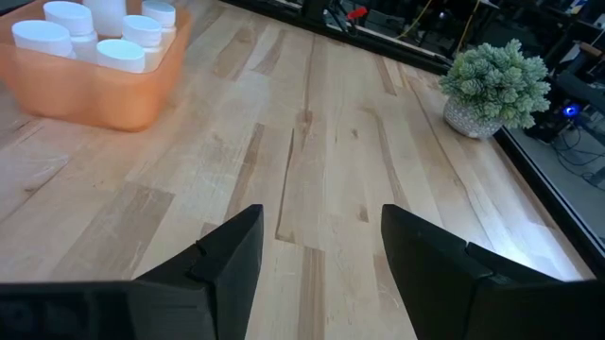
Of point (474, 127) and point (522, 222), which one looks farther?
point (474, 127)

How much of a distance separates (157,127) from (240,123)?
0.091m

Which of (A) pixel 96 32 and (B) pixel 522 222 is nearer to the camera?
(A) pixel 96 32

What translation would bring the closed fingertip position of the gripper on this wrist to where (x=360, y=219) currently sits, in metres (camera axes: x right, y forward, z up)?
(0.050, 0.197, -0.031)

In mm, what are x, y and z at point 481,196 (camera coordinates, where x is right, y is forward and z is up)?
(237, 399, -36)

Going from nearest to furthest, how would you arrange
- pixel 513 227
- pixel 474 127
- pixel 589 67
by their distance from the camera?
pixel 513 227 → pixel 474 127 → pixel 589 67

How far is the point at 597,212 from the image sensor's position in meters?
2.451

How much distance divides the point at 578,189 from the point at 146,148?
351.4 cm

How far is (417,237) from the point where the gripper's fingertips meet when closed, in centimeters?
3.6

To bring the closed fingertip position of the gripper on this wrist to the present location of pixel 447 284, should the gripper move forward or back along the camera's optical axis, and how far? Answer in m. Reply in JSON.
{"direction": "back", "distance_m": 0.042}

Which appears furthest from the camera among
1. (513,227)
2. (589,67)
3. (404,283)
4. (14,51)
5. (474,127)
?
(589,67)

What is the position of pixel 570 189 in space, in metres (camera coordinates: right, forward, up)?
(2.329, 2.619, -0.172)

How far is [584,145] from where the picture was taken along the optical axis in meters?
3.105

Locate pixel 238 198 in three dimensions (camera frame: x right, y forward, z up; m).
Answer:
(-0.056, 0.280, -0.027)

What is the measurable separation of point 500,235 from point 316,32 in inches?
21.87

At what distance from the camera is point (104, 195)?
0.242 m

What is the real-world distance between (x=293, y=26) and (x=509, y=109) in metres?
0.460

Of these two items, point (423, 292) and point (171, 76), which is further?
point (171, 76)

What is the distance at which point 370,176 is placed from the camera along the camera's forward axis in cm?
36.1

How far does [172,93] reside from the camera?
0.367 meters

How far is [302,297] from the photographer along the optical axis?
0.755 ft

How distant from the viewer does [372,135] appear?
43.2 centimetres

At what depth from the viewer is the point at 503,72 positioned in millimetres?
439

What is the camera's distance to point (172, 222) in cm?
24.3

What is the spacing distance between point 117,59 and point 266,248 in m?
0.196

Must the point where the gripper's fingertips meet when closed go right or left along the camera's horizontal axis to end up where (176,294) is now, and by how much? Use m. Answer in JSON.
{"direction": "left", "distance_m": 0.030}

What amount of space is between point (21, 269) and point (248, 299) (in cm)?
19.0
